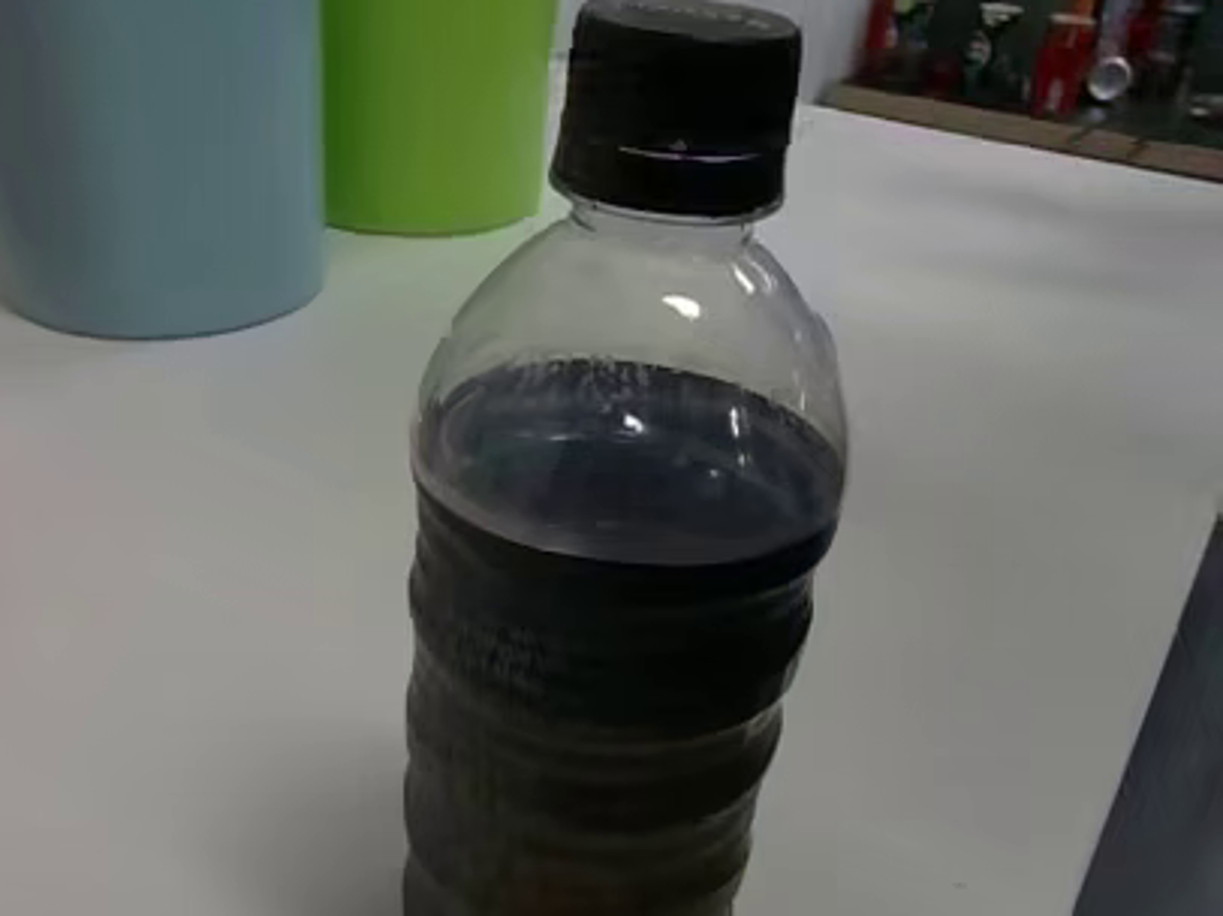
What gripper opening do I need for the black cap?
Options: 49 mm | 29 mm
29 mm
